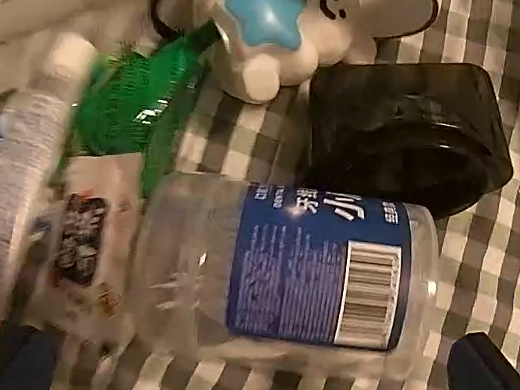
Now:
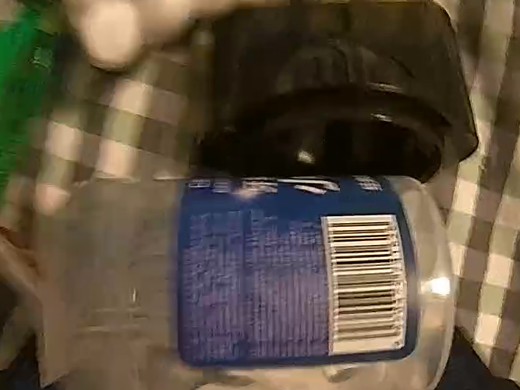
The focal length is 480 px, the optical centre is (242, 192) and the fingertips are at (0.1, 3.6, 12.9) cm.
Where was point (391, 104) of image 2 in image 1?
[452, 137]
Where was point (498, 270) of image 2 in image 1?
out of view
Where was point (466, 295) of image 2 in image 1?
[503, 292]
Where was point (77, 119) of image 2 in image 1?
[204, 131]
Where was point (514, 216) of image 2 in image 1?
out of view
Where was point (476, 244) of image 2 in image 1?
[512, 251]
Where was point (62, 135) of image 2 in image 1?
[189, 145]
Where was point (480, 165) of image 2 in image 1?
[517, 189]
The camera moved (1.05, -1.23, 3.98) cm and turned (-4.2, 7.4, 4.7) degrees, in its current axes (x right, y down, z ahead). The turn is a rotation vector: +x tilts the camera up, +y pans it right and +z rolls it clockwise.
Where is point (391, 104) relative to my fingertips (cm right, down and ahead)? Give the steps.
Match in image 1: (452, 137)
Lens distortion: too large to triangulate
Depth ≈ 9.8 cm
Right of the camera ≈ 3.2 cm
Down from the camera ≈ -1.9 cm
Offset = (right, down, depth) - fingertips = (3.2, -1.9, 9.8) - (0.1, 3.6, 12.9) = (3.1, -5.5, -3.1) cm
Between the fingers? no
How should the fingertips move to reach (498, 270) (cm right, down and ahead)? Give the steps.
Match in image 1: out of view, so can't triangulate
Depth ≈ 12.2 cm
Right of the camera ≈ 7.3 cm
Down from the camera ≈ 2.2 cm
Offset = (right, down, depth) - fingertips = (7.3, 2.2, 12.2) - (0.1, 3.6, 12.9) = (7.2, -1.4, -0.7) cm
Between the fingers? no
